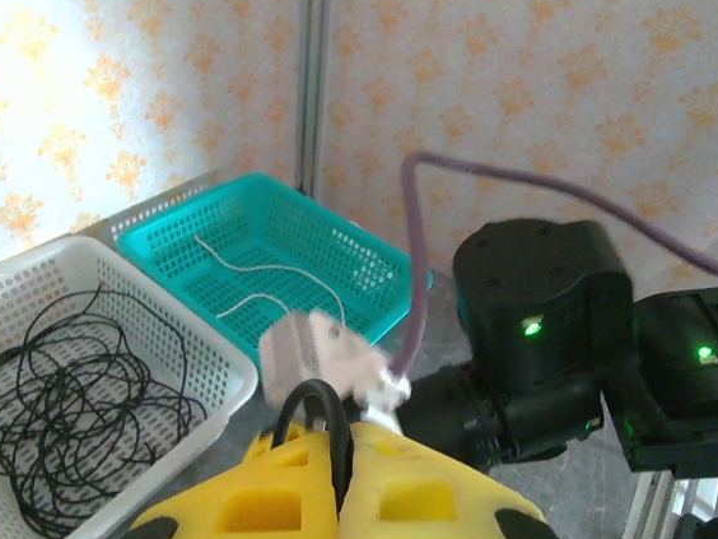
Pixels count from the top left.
Between point 340,264 and point 601,13, the one more in the foreground is point 601,13.
From the lens, point 211,221 is about 75.3 cm away.
The camera sees point 549,18 at a depth of 60.6 cm.
